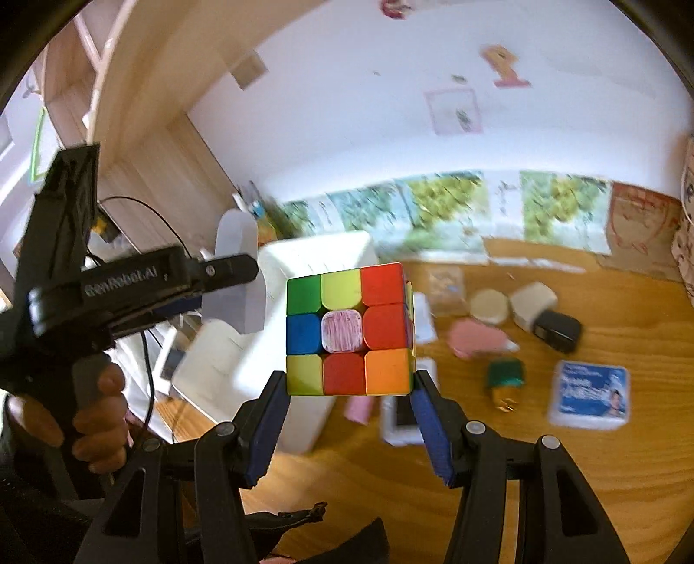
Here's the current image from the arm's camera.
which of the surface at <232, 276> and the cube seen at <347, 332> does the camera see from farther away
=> surface at <232, 276>
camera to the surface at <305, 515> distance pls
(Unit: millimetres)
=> 223
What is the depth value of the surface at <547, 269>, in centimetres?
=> 30.2
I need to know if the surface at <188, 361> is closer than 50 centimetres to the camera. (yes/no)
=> Yes.
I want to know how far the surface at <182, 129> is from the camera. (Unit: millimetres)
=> 442
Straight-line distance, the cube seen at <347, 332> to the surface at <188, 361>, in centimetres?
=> 37.8
